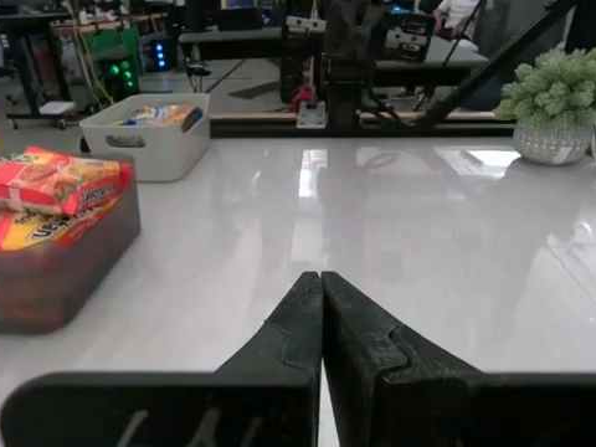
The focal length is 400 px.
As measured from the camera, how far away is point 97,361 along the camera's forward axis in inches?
10.94

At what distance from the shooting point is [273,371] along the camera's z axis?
0.190ft

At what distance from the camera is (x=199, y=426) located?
0.117 feet

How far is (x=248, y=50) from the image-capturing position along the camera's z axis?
104.9cm

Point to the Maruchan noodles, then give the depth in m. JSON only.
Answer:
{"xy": [21, 180], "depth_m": 0.309}

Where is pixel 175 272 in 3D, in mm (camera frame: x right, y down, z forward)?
(-114, 46, 370)

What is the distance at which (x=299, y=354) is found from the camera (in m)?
0.06

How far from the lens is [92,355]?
11.12 inches

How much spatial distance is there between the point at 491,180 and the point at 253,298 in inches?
14.49

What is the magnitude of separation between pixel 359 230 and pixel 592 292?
0.21 meters

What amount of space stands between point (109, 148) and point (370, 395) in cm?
55.2

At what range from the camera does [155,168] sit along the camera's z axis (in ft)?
1.78

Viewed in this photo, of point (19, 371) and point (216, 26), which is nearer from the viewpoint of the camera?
point (19, 371)

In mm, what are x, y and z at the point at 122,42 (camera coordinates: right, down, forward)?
(-1935, -1987, 4349)

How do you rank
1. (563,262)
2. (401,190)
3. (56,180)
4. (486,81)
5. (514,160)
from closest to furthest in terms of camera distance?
(56,180)
(563,262)
(401,190)
(514,160)
(486,81)

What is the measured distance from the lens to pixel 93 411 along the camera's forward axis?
35 millimetres

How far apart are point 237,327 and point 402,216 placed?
0.24m

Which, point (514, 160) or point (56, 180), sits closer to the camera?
point (56, 180)
